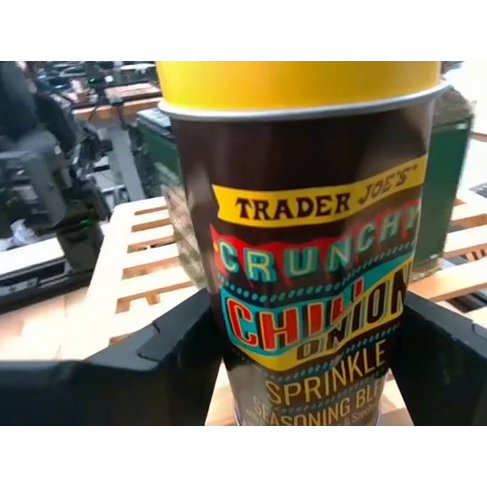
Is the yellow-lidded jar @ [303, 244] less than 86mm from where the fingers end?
yes

